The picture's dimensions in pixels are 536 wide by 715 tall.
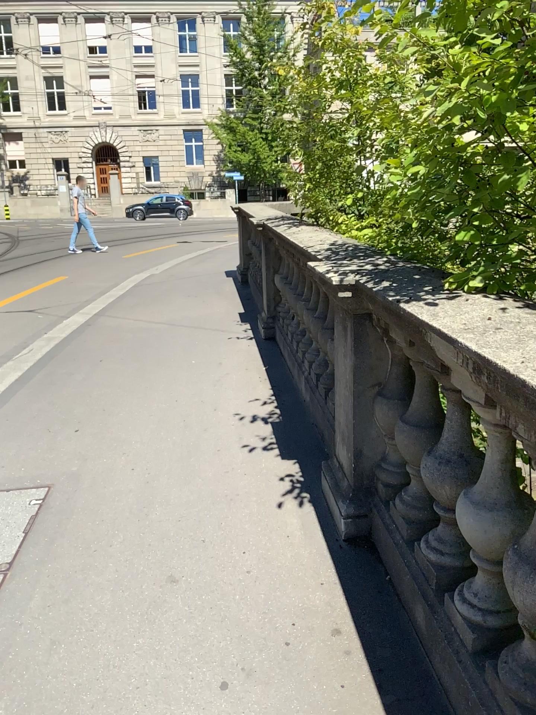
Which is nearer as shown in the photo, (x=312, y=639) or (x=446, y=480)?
(x=446, y=480)

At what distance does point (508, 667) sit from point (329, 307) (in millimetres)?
1624

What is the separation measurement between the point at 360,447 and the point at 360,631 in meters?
0.70

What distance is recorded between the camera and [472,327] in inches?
52.7

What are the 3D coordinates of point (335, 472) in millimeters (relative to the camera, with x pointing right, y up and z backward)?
(289, -511, -2617)

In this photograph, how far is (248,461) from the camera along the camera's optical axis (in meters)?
3.13

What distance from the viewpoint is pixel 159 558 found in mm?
2309

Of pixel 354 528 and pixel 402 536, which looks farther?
pixel 354 528

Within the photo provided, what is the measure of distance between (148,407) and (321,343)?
130 cm

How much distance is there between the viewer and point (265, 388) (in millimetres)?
4262

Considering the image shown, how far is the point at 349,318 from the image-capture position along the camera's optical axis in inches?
91.5

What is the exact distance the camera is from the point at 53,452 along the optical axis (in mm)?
3332

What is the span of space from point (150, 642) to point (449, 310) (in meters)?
1.37

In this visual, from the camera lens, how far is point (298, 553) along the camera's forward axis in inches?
90.9

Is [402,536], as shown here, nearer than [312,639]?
No

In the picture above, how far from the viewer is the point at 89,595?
2.13 metres

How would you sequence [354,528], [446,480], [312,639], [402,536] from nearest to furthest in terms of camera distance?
1. [446,480]
2. [312,639]
3. [402,536]
4. [354,528]

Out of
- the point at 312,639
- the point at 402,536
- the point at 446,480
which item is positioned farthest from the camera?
the point at 402,536

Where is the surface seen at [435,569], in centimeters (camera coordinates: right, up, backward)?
(50, -64, -179)

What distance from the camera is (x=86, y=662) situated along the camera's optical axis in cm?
183

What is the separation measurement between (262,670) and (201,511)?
951 millimetres

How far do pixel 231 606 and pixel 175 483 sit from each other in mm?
959

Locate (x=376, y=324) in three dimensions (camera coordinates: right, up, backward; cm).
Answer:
(40, 12, -222)
